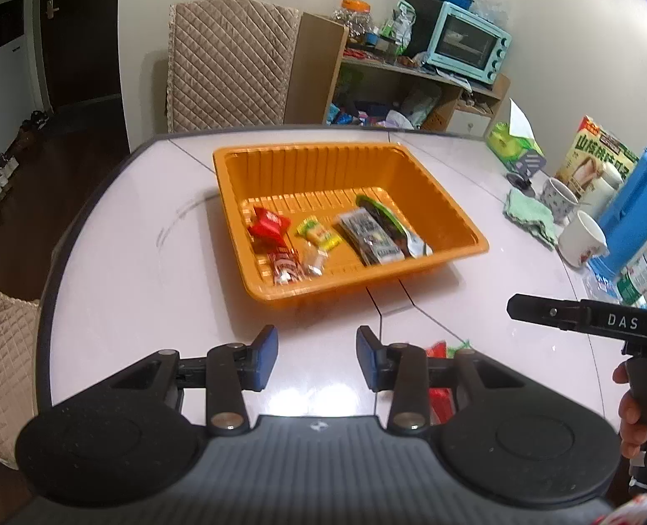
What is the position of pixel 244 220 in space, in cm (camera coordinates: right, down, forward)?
(-9.4, -5.1, 36.1)

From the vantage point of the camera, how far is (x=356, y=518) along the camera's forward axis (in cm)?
3.6

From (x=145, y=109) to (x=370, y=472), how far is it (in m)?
1.452

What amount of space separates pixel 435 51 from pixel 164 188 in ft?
3.849

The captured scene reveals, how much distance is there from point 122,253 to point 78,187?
5.103 feet

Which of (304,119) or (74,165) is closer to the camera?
(304,119)

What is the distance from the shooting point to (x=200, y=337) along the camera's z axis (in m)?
0.263

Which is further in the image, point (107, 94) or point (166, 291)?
point (107, 94)

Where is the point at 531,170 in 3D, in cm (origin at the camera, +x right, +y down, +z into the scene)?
(47.6, -20.8, 57.1)

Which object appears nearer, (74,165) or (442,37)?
(442,37)

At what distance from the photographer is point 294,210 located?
0.390 m

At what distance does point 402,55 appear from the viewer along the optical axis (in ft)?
3.657

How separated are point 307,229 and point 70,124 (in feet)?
8.572

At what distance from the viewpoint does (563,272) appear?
17.72 inches

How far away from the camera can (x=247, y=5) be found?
731 mm

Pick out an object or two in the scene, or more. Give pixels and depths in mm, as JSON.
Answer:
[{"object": "glossy pale lilac counter", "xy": [131, 251], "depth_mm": 301}, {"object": "orange tray", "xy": [452, 218], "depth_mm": 363}, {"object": "red packet", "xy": [268, 226], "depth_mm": 319}, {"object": "silver-and-green pouch", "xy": [404, 232], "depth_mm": 361}, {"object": "yellow-green candy", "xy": [318, 233], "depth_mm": 352}, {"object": "ribbed tray", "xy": [410, 172], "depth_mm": 416}]

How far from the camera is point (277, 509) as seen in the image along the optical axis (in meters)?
0.037

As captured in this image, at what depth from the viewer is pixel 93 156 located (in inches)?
57.85
